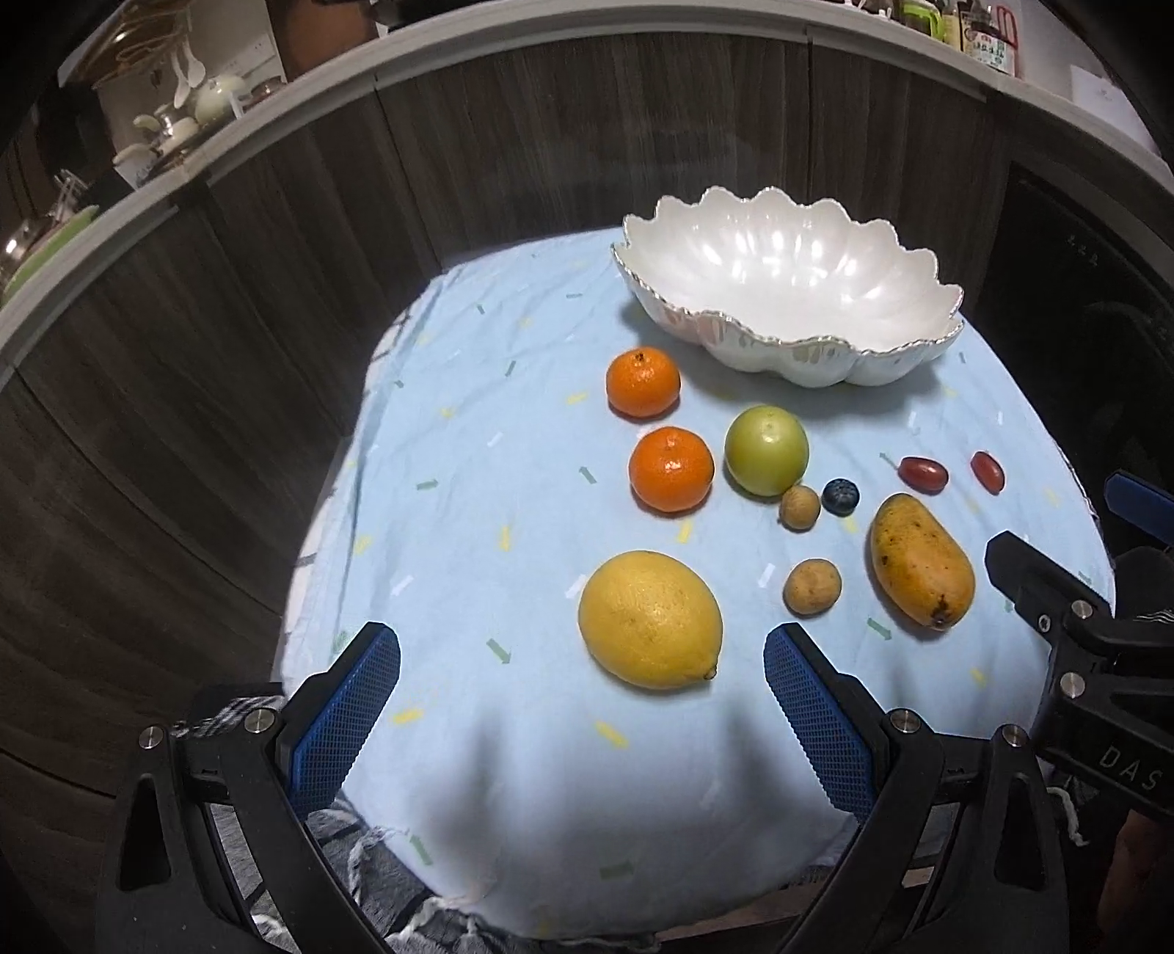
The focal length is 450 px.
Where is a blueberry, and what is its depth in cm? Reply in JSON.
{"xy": [841, 494], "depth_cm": 21.9}
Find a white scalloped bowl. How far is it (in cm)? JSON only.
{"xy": [813, 296], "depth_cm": 34.1}
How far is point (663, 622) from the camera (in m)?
0.160
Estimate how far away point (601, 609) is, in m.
0.170
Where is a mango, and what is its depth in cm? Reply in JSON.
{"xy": [923, 568], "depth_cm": 16.5}
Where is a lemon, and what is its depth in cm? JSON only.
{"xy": [650, 617], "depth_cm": 16.1}
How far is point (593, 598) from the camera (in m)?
0.174
